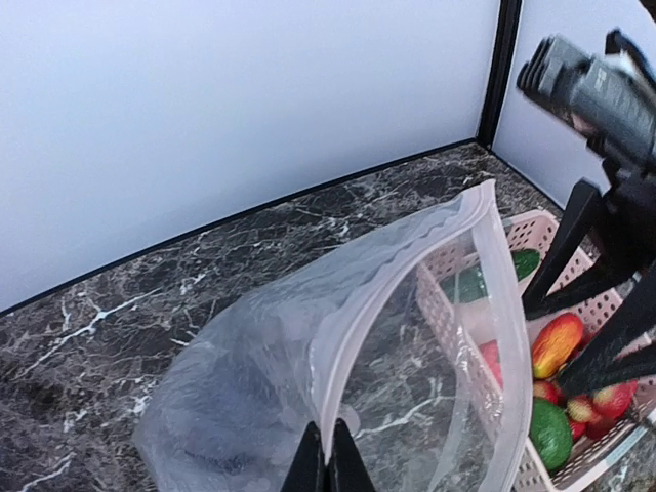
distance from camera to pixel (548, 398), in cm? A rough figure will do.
Approximately 28 cm.
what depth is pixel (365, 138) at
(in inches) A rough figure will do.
Approximately 23 in.
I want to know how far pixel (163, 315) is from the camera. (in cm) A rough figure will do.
Approximately 43 cm.
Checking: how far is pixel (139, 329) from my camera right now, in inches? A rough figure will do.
Approximately 16 in.
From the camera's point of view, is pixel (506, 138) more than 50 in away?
No.
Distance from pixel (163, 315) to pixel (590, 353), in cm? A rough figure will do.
Approximately 45 cm.
